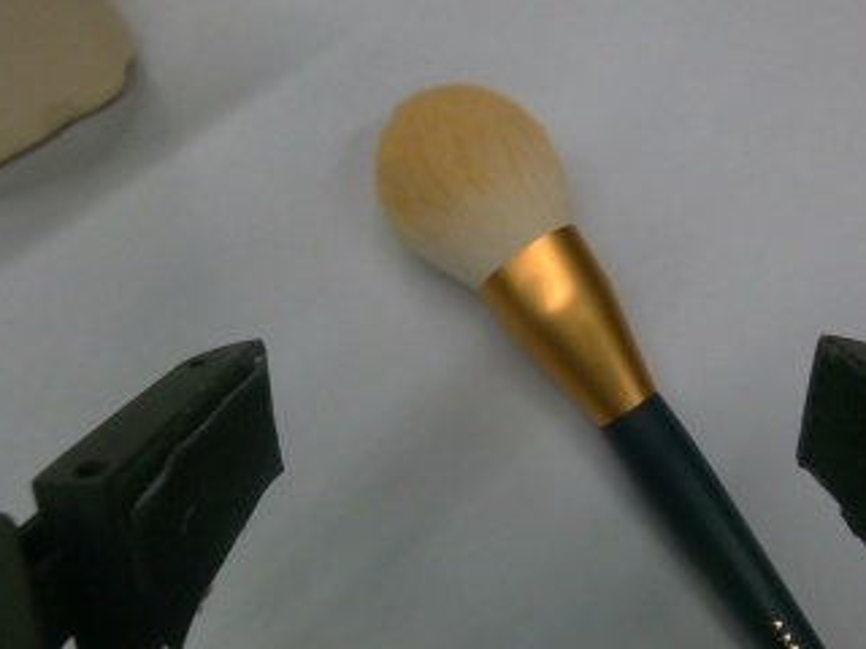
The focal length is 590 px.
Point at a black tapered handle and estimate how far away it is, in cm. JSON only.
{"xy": [653, 442], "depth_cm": 13.8}
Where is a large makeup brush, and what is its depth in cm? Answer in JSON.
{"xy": [469, 169], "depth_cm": 14.0}
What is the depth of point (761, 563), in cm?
13.4
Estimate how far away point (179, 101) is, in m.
0.178
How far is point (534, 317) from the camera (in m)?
0.142
